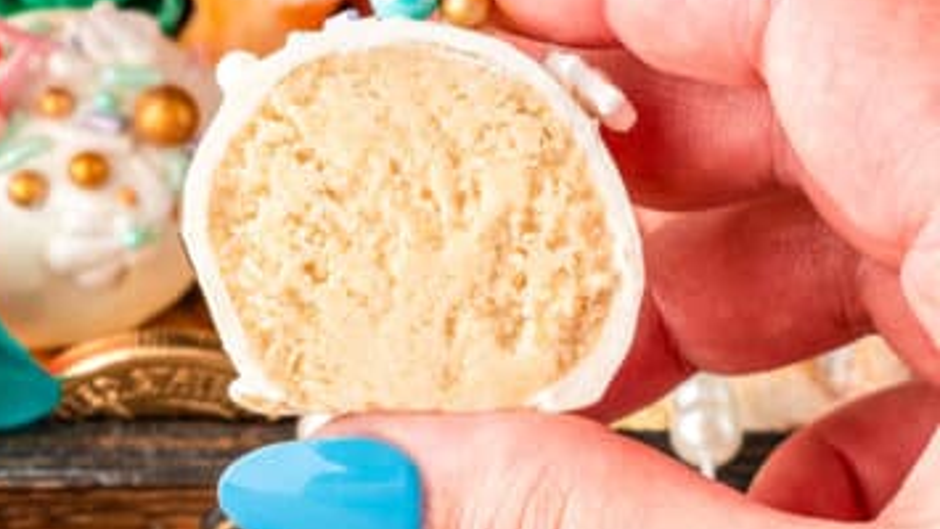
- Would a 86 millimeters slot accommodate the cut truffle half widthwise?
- Yep.
